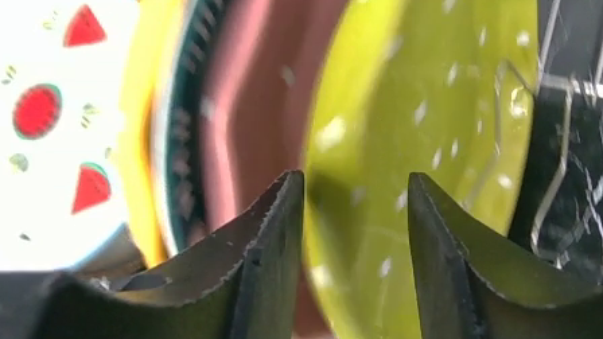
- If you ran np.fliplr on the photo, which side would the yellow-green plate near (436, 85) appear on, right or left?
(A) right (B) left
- (B) left
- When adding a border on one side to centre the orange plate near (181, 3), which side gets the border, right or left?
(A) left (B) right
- (A) left
